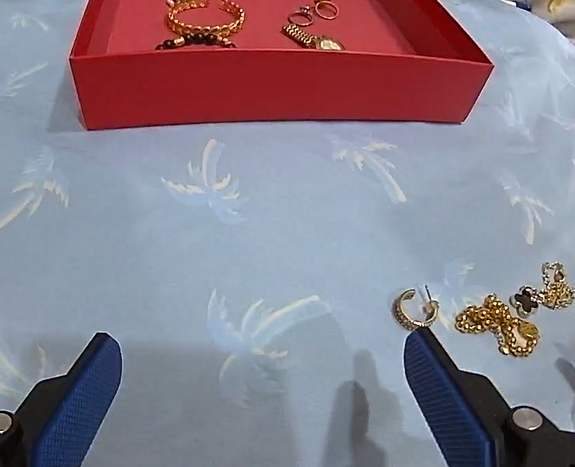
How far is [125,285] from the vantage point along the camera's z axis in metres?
0.152

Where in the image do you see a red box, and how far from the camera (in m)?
[280, 93], 0.218 m

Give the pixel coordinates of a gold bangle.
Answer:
[206, 19]

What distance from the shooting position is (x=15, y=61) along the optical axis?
0.245m

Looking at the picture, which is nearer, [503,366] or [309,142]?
[503,366]

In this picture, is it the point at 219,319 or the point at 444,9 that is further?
the point at 444,9

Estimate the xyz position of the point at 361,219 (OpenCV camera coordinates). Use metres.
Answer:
(0.034, -0.006, 0.195)

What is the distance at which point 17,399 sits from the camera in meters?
0.113

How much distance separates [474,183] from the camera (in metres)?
0.227

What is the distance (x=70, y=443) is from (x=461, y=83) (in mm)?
259

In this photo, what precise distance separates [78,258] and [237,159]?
9.3cm

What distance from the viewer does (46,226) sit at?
0.163 metres

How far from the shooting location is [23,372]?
0.120 meters

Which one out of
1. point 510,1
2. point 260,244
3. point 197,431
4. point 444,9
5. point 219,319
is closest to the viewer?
point 197,431

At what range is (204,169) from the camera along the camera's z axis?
0.202m

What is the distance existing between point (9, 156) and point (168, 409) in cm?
15.8

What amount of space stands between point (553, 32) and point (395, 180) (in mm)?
417

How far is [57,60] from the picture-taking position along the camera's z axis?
0.251m

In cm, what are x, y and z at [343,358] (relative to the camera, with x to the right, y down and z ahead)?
(2.0, 4.4, 14.7)
